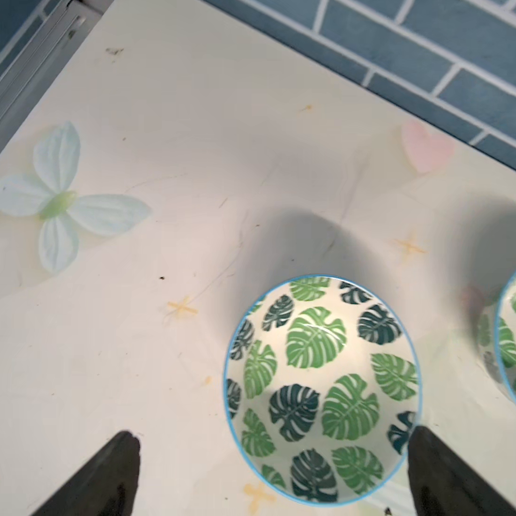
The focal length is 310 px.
jaw tips to the leaf bowl at (x=324, y=385) forward along the gripper's axis: 0.108 meters
fingertip-to-leaf bowl at (x=324, y=385) lateral offset: 0.039 meters to the right
